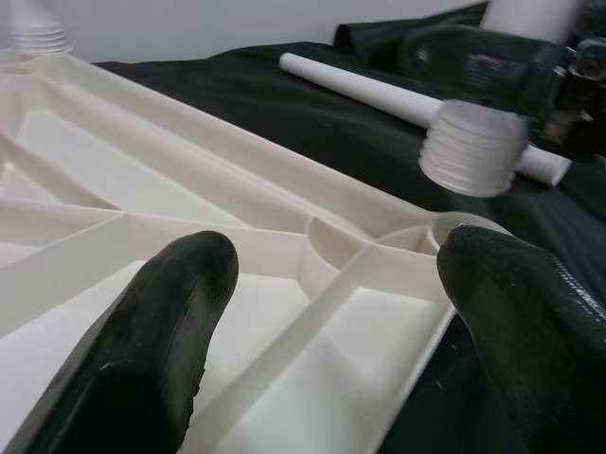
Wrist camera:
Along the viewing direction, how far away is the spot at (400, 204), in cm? Approximately 22.1 cm.
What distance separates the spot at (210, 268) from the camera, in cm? That's 8.4 cm.
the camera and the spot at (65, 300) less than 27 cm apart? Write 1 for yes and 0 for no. 1
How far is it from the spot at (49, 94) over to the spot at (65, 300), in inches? It's about 9.7 in.
